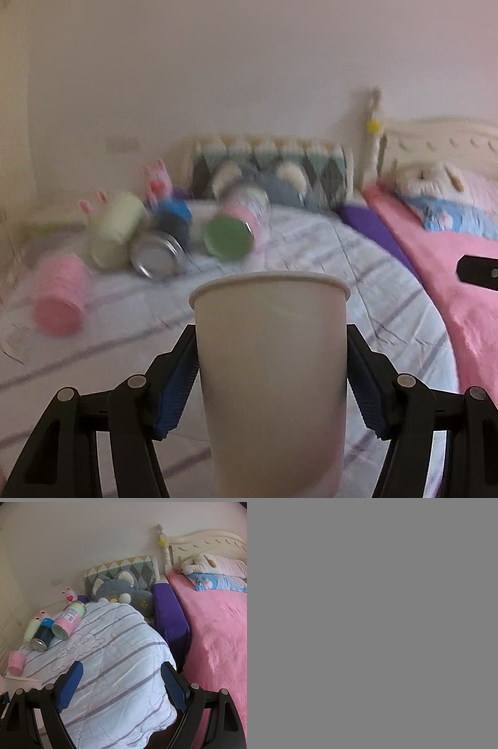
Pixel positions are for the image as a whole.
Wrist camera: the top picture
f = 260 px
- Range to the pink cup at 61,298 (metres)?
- Somewhere near 0.193 m.
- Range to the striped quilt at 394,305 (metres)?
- Somewhere near 0.251 m.
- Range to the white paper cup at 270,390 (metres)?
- Somewhere near 0.075 m.
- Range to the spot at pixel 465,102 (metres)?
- Somewhere near 0.870 m.
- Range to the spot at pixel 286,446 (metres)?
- Somewhere near 0.067 m.
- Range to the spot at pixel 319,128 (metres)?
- Somewhere near 1.129 m.
